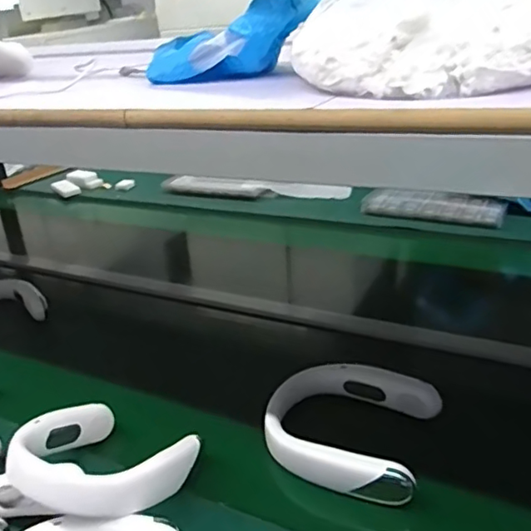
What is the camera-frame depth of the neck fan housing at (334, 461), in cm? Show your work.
Edge pixels: (263, 429), (415, 479)
Physical size parallel to the image plane ≈ 21.8 cm
Size in pixels = √((415 − 263)² + (479 − 429)²) = 160 px
Focal length ≈ 570 px
Depth = focal length × physical size / size in pixels = 570 × 21.8 / 160 = 77.7 cm
